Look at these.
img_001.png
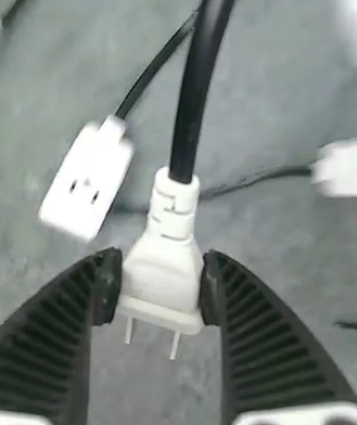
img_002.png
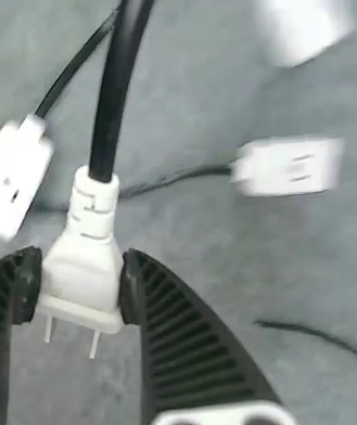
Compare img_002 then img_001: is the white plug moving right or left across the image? right
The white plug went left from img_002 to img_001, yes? no
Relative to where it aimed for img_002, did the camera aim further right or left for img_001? left
